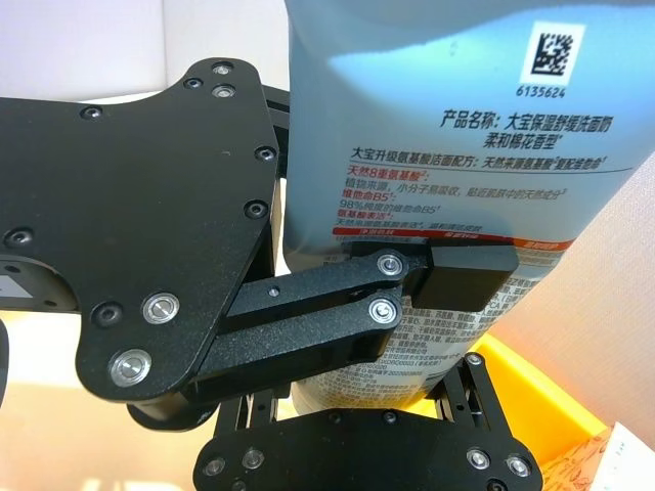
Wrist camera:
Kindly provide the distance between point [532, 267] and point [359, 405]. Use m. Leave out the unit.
0.073
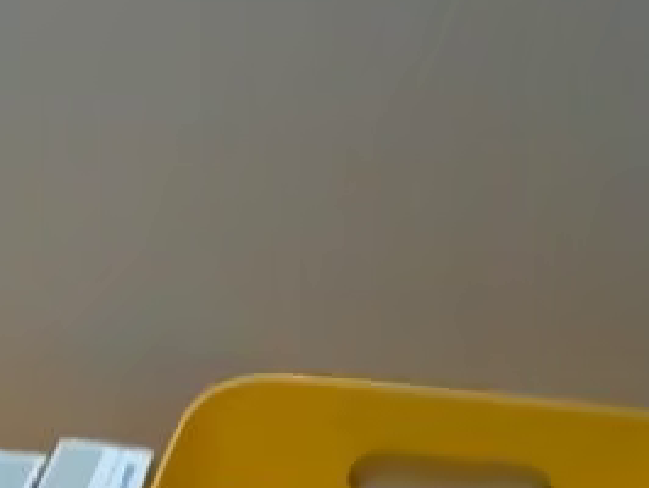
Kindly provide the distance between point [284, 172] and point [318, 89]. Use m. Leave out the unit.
0.031
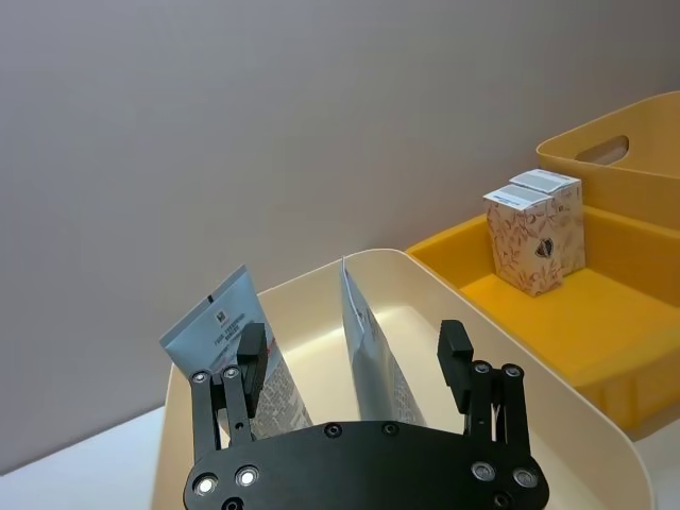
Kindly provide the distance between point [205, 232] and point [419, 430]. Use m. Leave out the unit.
0.339
